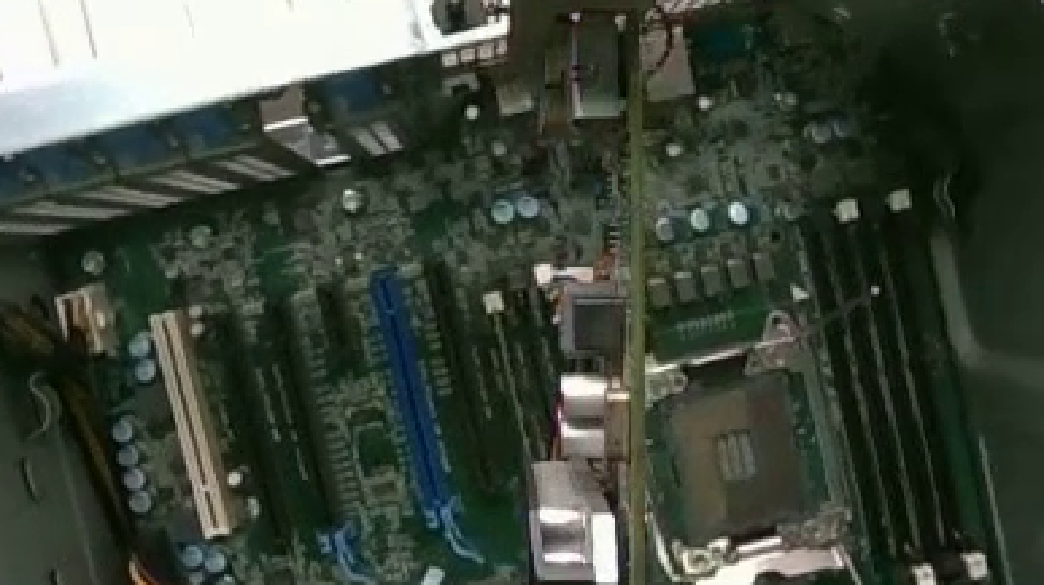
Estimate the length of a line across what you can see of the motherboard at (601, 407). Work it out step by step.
True size ≈ 32.0 cm
Edge pixels: (122, 488), (947, 349)
Size in pixels = √((947 − 122)² + (488 − 349)²) = 837 px
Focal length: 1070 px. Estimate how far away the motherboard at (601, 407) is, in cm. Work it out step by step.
Depth = focal length × true size / size in pixels = 1070 × 32.0 / 837 = 40.9 cm
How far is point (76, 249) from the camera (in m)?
0.40
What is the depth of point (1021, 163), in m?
0.33
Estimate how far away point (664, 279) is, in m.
0.41
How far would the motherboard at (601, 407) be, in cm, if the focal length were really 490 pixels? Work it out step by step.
Depth = focal length × true size / size in pixels = 490 × 32.0 / 837 = 18.7 cm
